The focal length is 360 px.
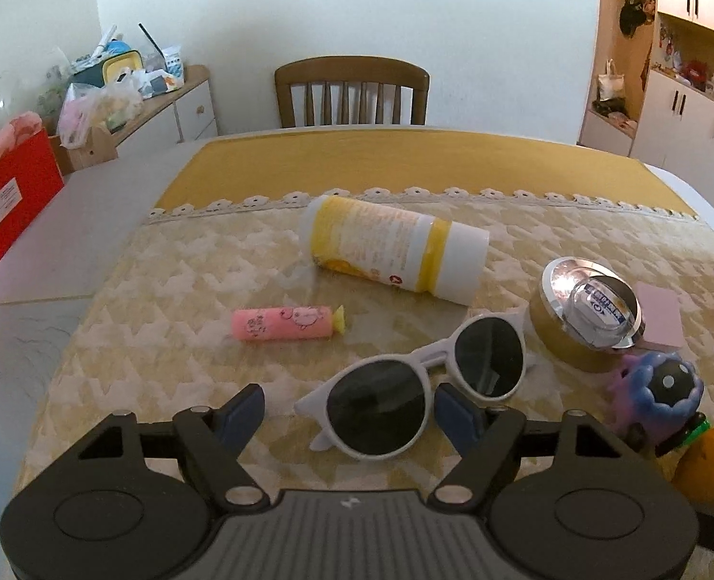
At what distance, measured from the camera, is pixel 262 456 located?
139 millimetres

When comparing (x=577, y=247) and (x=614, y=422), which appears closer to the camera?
(x=614, y=422)

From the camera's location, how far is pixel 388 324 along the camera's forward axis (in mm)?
195

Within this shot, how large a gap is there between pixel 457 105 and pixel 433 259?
105.2cm

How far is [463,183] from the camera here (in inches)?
12.38

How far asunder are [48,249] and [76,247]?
52mm

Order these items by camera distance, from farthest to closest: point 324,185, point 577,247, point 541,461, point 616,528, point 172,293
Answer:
point 324,185 > point 577,247 > point 172,293 > point 541,461 > point 616,528

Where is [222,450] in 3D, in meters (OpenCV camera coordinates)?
(-0.031, 0.038, 0.074)

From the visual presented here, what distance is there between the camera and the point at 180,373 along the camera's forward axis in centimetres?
17.0

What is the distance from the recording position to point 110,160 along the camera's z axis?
432 millimetres

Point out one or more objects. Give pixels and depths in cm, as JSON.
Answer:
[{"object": "desk", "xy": [67, 244], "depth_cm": 27.5}, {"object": "yellow quilted cloth", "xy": [161, 292], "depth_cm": 21.5}, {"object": "wooden chair", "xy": [352, 70], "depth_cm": 85.5}]

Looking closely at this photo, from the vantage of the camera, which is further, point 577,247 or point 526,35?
point 526,35

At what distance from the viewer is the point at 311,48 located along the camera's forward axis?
2.824ft

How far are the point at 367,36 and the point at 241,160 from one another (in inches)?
30.73

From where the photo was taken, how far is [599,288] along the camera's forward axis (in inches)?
6.16

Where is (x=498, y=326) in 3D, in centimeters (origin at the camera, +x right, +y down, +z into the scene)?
(6.6, 1.7, 15.8)

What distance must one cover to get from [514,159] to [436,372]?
0.315 m

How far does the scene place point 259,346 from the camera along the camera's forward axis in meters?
0.184
